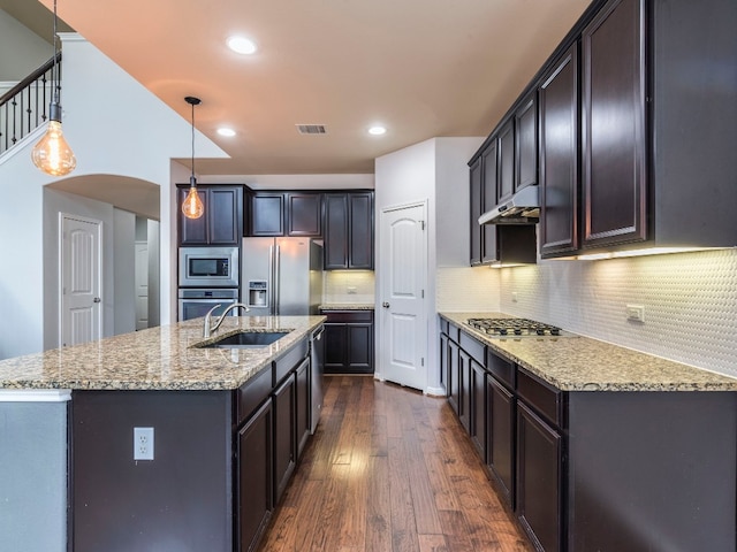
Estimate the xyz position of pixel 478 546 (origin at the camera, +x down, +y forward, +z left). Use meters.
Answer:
(1.28, 1.80, -0.52)

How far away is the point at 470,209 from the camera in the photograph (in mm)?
4039

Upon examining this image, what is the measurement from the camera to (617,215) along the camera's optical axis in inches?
59.7

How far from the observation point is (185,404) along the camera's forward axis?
4.56ft

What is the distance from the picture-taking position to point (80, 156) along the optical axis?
4.52 meters

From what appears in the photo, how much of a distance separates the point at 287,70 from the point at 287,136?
4.29 feet

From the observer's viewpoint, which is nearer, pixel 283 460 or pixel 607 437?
pixel 607 437

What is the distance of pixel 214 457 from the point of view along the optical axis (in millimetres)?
1386

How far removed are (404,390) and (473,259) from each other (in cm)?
166

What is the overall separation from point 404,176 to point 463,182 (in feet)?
2.34

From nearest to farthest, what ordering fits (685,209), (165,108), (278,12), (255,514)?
(685,209), (255,514), (278,12), (165,108)

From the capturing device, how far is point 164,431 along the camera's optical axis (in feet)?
4.56

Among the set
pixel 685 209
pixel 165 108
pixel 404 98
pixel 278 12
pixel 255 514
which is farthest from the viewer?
pixel 165 108

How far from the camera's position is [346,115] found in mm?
3506

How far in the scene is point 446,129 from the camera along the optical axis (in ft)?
12.6

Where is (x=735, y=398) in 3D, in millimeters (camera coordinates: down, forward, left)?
(429, 1340, -1282)

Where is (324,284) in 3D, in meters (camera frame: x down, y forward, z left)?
(0.13, 5.57, 0.64)

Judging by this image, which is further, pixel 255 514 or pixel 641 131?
pixel 255 514

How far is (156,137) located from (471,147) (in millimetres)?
3699

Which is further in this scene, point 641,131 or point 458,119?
point 458,119

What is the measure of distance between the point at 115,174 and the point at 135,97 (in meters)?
0.96

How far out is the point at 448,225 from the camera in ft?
13.5

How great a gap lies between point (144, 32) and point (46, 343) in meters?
4.12
